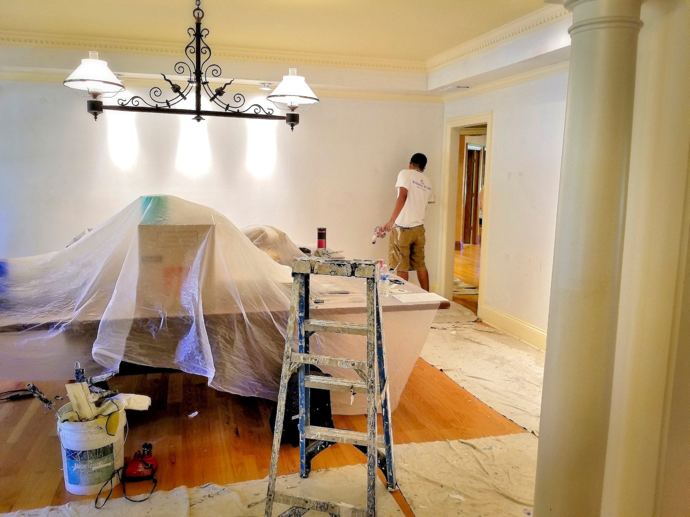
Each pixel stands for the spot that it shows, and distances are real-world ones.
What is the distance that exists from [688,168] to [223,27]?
3504mm

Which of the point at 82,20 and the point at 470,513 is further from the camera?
the point at 82,20

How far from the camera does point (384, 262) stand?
539cm

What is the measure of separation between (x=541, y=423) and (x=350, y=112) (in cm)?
421

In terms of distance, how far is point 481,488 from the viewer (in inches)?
86.2

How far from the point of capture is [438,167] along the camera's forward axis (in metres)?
5.65

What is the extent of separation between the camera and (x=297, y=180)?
5.31 m

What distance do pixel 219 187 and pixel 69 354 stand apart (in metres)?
3.09

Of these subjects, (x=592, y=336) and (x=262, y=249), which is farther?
(x=262, y=249)

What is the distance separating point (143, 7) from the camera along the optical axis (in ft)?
11.5

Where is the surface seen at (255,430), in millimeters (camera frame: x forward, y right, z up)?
(2670, -460, -885)

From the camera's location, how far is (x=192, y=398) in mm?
3076

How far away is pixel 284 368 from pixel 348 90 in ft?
13.0

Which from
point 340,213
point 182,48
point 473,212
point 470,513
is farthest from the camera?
point 473,212

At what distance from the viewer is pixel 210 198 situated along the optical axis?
5125 mm

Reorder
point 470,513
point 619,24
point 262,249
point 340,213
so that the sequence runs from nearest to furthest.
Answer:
1. point 619,24
2. point 470,513
3. point 262,249
4. point 340,213

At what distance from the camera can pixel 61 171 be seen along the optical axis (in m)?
4.77

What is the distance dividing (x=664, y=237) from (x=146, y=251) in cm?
199

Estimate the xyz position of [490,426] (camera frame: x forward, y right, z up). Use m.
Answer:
(2.76, 0.77, -0.89)

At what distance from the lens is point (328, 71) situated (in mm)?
4918

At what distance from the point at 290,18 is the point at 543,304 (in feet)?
9.38

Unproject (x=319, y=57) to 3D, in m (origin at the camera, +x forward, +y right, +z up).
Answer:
(4.82, -0.23, 1.87)

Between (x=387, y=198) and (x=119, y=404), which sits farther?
(x=387, y=198)
